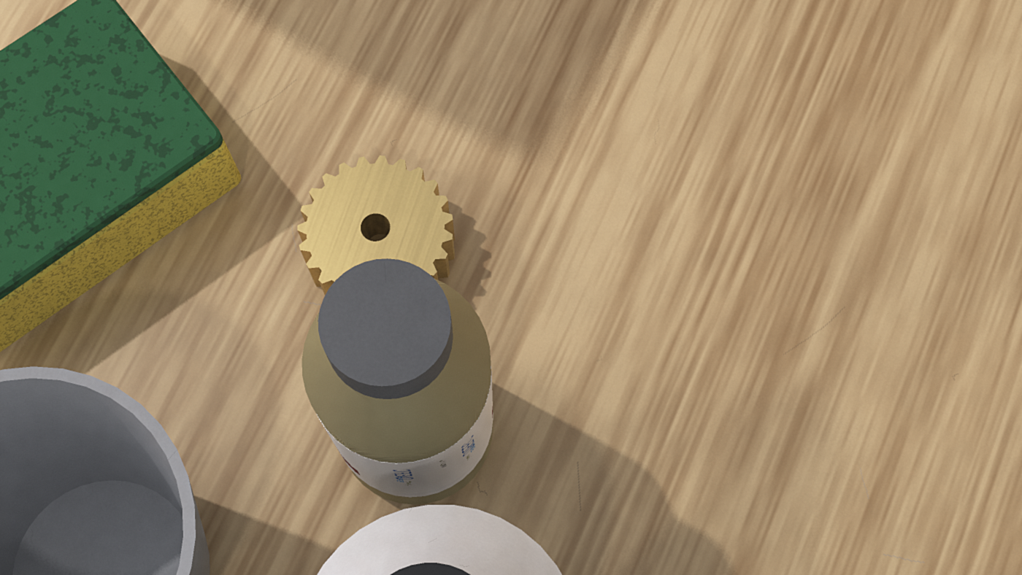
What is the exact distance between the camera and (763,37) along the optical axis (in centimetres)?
46.2

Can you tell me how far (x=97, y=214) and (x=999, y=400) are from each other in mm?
279

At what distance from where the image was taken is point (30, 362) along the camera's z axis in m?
0.427

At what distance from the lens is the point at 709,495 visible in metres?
0.416

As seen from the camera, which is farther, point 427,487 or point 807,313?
point 807,313

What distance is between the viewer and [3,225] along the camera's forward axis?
401 mm

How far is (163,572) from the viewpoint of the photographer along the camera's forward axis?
40.4 centimetres

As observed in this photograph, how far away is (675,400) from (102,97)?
19.7 cm

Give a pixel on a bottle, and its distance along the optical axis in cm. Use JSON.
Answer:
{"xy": [401, 381], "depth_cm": 30.5}

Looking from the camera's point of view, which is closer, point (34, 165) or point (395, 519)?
point (395, 519)

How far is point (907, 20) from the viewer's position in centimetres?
46.4

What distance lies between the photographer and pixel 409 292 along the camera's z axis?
311 millimetres

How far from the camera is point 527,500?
1.361ft

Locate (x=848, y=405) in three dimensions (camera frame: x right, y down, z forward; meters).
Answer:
(0.104, 0.036, 0.424)

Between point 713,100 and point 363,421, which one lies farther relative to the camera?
point 713,100

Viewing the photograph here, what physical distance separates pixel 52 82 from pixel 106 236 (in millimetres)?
50

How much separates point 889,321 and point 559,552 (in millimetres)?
127

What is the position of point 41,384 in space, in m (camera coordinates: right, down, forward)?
(-0.119, 0.024, 0.346)
